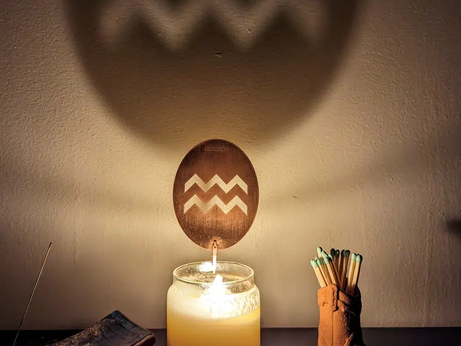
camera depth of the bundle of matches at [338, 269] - 71.2 centimeters
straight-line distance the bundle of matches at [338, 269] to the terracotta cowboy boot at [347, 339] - 6.0 centimeters
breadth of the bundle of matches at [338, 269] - 4.3 centimeters
